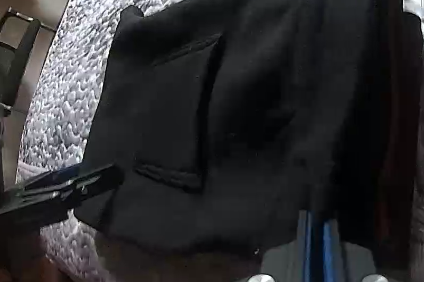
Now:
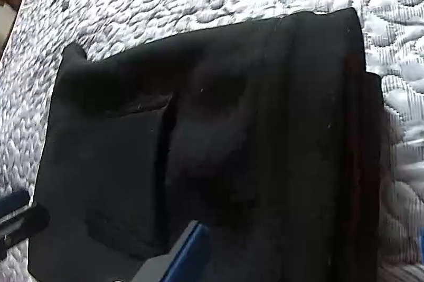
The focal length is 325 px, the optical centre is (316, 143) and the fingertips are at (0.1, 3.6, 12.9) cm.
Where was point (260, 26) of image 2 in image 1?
out of view
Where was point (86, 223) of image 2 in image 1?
[135, 161]
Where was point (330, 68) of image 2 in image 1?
out of view
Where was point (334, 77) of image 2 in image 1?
[368, 4]
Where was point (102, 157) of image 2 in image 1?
[151, 99]
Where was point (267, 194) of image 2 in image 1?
[301, 113]
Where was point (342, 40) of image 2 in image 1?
out of view
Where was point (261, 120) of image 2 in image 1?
[299, 49]
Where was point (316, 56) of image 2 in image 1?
out of view
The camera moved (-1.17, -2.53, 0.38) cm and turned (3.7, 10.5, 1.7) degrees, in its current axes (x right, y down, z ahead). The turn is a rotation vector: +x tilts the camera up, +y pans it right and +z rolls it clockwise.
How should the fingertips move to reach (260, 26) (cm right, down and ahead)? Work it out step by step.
Match in image 1: out of view, so can't triangulate
Depth ≈ 15.5 cm
Right of the camera ≈ -2.9 cm
Down from the camera ≈ -6.0 cm
Offset = (right, down, depth) - fingertips = (-2.9, -6.0, 15.5) - (0.1, 3.6, 12.9) = (-3.0, -9.6, 2.6) cm
Would closing now pinch that exact spot? no
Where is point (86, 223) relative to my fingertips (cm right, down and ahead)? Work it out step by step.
Match in image 1: (135, 161)
Lens distortion: too large to triangulate
Depth ≈ 18.8 cm
Right of the camera ≈ -16.8 cm
Down from the camera ≈ 5.8 cm
Offset = (right, down, depth) - fingertips = (-16.8, 5.8, 18.8) - (0.1, 3.6, 12.9) = (-16.9, 2.2, 5.9) cm
Would closing now pinch that exact spot? no
